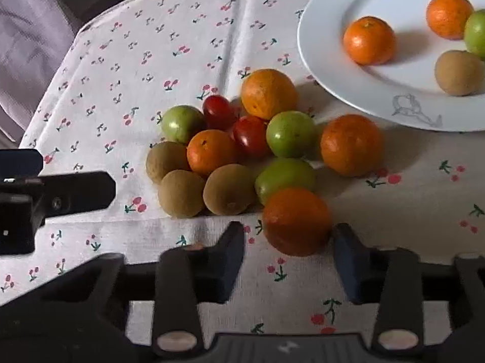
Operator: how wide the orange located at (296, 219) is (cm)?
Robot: 2.9 centimetres
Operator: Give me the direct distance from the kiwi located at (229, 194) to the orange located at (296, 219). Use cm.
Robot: 5.2 centimetres
